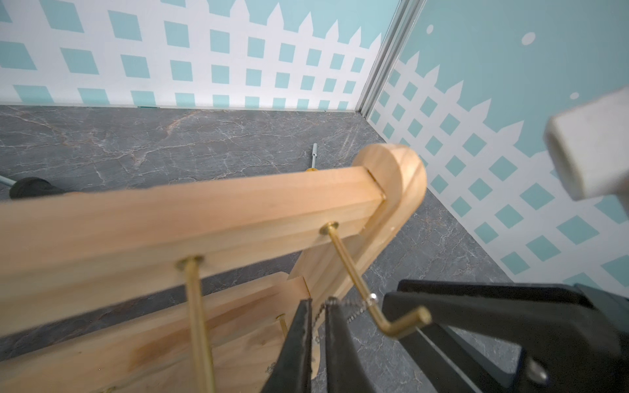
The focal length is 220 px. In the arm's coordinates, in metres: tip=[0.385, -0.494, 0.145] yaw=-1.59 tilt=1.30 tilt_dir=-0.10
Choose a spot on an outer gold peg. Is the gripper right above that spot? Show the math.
Outer gold peg: pixel (353, 275)
Spot straight below the gripper: (317, 314)
Gap right in the picture ≈ -0.002 m
Gap up in the picture ≈ -0.005 m (measured in the arm's xy plane; from this camera angle, the point appears above the landing spot)
Picture right, in the arm's axes = (cos(yaw), sin(yaw)) = (cos(-1.59), sin(-1.59)) = (-0.019, -1.000)
Picture up, in the arm's axes = (-sin(yaw), cos(yaw)) = (1.000, -0.019)
Move = gap right × picture right + gap up × picture up = -0.002 × (-0.019, -1.000) + (-0.005) × (1.000, -0.019) = (-0.005, 0.002) m
Goal = tip + move = (0.385, -0.494) + (-0.005, 0.002) = (0.380, -0.492) m
Distance to move = √((-0.005)² + 0.002²) = 0.005 m
Lined up (within 0.02 m)? 0.005 < 0.02, so yes
